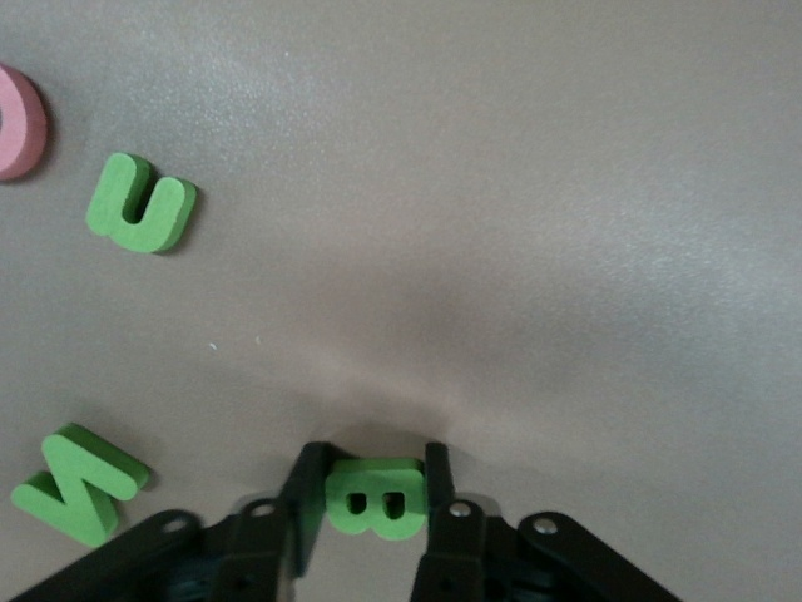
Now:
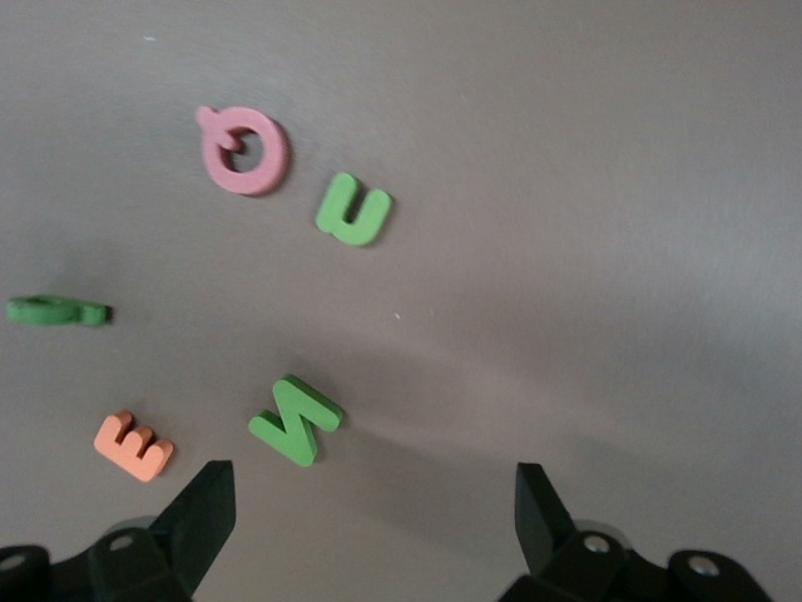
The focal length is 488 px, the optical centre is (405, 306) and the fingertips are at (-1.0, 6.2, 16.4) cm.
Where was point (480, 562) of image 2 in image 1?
out of view
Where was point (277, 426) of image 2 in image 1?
[52, 496]
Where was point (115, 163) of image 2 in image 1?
out of view
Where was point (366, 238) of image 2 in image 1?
[157, 243]
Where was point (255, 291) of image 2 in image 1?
[14, 314]
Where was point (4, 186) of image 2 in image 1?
out of view
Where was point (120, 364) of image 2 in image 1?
out of view
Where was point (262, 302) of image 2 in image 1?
[26, 329]
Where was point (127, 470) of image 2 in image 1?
out of view
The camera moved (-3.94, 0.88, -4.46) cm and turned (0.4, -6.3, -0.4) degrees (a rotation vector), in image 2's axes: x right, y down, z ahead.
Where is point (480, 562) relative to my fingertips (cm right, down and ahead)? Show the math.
In image 1: out of view, so can't triangulate
Depth ≈ 21.6 cm
Right of the camera ≈ 3.4 cm
Down from the camera ≈ 11.5 cm
From the fingertips = (right, down, depth) - fingertips = (3.4, 11.5, 21.6) - (-1.0, 6.2, 16.4) = (4.4, 5.3, 5.2) cm
Would the fingertips close on that exact spot? no
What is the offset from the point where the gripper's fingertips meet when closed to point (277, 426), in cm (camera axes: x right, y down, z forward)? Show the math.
In image 1: (52, 496)
Lens distortion: small
Corrected for the turn = (52, 496) rotated by (-0.4, 6.3, 0.4) degrees = (126, 485)
Disparity in x = 126 - 277 = -151 px
Pixels from centre = 126 - 405 = -279 px
Depth = (focal length * move right - pixels from centre * move ahead) / disparity = (488 * (-3.94) - (-279) * (-4.46)) / (-151) = (-1922.72 - 1244.34) / (-151) = -3167.06 / (-151) = 21.0 cm
Right of the camera = (x - centre x) * depth / focal length = (277 - 405) * 21.0 / 488 = -5.5 cm
Down from the camera = (y - centre y) * depth / focal length = (426 - 306) * 21.0 / 488 = 5.2 cm
From the fingertips = (right, down, depth) - fingertips = (-5.5, 5.2, 21.0) - (-1.0, 6.2, 16.4) = (-4.5, -1.0, 4.6) cm
Would the fingertips close on that exact spot? no
